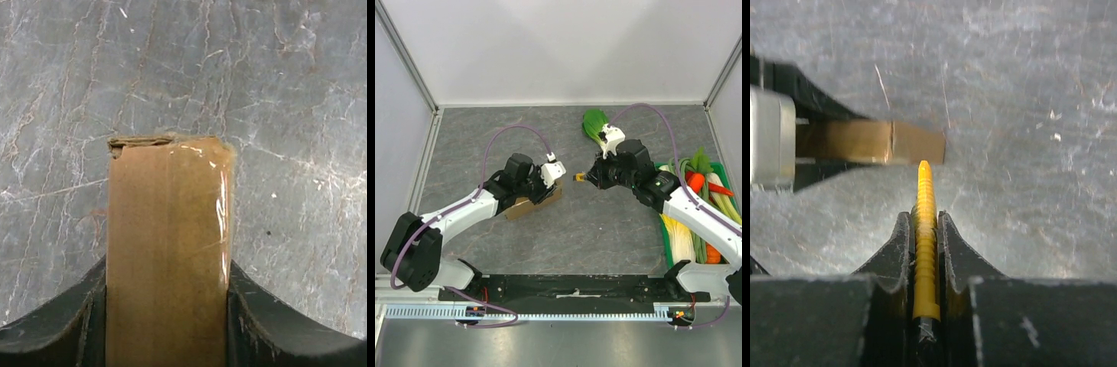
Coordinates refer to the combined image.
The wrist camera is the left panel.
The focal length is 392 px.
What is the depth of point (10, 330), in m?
0.077
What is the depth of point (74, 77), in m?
0.249
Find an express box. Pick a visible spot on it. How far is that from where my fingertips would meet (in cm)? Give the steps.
Where the fingertips would meet: at (166, 261), depth ≈ 14.9 cm
Express box: at (168, 299), depth ≈ 10.1 cm
Ahead = object depth - fingertip depth = 10.1 - 14.9 = -4.8 cm
Right of the fingertips ≈ 0.1 cm
Down from the fingertips ≈ 0.4 cm
Distance = √(ahead² + right² + down²) = √((-4.8)² + 0.1² + 0.4²) = 4.8 cm
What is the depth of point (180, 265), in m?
0.101
